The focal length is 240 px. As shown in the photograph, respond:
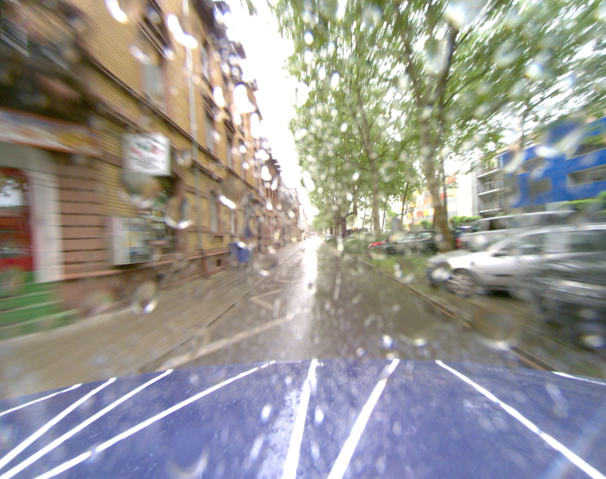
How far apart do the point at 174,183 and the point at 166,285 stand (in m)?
3.23

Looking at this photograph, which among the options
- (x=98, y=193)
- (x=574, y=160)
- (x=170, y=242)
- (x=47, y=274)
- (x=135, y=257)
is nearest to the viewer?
(x=47, y=274)

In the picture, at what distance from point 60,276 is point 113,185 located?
6.82 ft

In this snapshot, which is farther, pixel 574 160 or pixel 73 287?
pixel 574 160

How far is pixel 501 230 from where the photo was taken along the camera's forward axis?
15.1 ft

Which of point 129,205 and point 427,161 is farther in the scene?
point 427,161

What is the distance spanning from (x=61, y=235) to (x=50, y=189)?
82 centimetres

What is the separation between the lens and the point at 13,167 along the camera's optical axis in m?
4.95

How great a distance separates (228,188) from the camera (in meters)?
12.7

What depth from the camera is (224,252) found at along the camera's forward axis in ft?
38.4

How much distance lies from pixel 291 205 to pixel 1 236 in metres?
41.4

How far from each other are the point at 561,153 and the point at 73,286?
37.6m

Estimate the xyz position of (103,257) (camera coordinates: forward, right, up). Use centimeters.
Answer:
(521, -408, -38)

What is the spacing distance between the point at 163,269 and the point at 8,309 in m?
2.83

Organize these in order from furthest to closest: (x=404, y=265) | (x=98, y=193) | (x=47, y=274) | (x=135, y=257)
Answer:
(x=404, y=265)
(x=135, y=257)
(x=98, y=193)
(x=47, y=274)

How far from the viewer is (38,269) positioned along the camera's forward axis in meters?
5.10

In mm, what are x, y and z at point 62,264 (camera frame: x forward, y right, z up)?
(4654, -4363, -450)

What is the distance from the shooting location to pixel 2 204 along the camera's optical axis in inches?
321

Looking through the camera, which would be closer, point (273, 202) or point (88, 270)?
point (88, 270)

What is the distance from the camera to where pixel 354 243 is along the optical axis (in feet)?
54.8

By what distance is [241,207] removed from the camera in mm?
14756

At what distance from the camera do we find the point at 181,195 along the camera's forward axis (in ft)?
26.7

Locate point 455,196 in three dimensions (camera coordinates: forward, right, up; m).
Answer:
(45.08, 29.64, 8.36)
